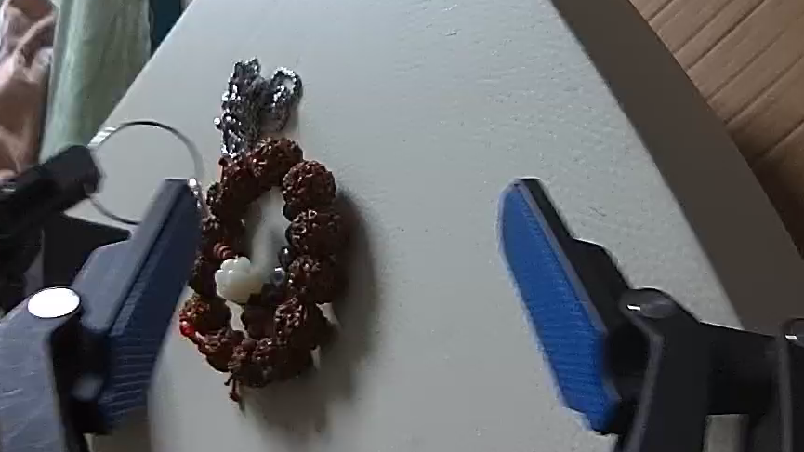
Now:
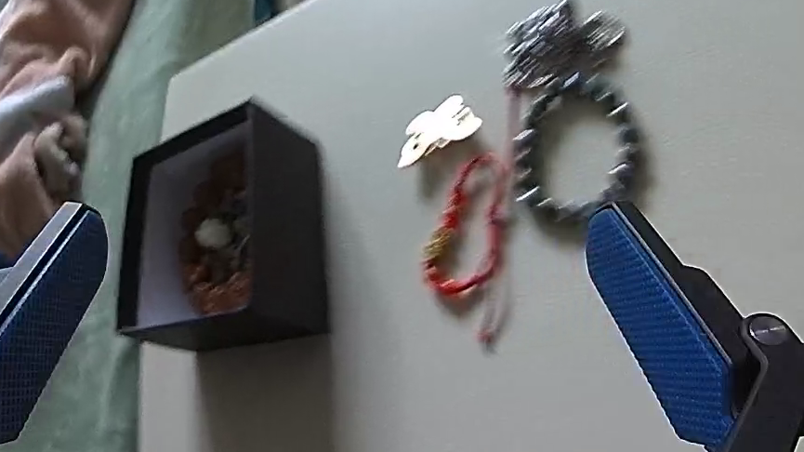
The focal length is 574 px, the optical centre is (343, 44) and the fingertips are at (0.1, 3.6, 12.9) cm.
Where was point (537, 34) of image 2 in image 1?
[233, 100]
